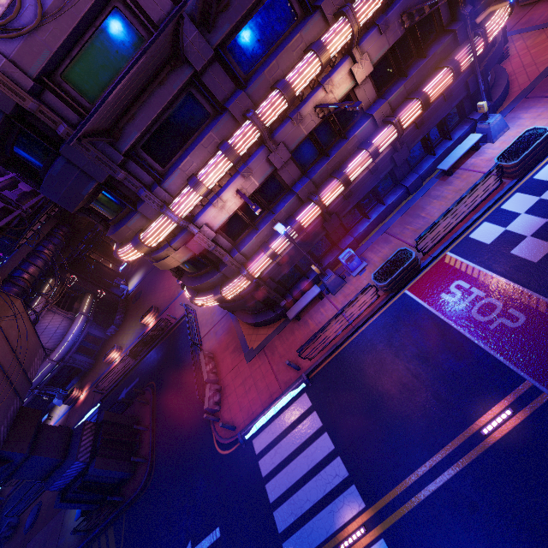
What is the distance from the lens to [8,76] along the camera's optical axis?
8328 mm

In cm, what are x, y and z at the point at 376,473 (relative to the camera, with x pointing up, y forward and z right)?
(-727, 996, 372)

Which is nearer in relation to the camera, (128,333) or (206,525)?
(206,525)

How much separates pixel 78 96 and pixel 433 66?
15.1m

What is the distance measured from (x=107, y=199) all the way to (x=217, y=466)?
14307 mm

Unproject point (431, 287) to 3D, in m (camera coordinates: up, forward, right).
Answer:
(-0.60, 12.44, 7.17)

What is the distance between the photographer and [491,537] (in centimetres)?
754

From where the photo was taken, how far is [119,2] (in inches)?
348

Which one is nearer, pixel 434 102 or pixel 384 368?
pixel 384 368

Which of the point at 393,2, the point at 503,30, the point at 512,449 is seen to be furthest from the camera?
the point at 503,30

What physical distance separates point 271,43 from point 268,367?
1535 centimetres

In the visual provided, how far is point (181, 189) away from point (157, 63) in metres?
4.20

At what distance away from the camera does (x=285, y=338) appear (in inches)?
635

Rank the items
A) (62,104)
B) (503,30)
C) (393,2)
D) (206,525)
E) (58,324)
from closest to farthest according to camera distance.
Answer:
1. (62,104)
2. (393,2)
3. (206,525)
4. (503,30)
5. (58,324)

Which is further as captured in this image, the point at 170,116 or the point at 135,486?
the point at 135,486

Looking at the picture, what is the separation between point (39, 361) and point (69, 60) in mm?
19358

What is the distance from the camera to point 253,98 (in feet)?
36.0

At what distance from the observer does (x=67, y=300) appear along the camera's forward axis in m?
35.6

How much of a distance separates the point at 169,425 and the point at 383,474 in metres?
14.6

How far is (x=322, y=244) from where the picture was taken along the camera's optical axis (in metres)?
16.5

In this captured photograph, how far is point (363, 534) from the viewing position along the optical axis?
9266 millimetres

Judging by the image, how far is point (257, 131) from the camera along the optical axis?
1080cm

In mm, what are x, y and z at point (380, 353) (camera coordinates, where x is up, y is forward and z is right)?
(-3550, 12281, 4778)
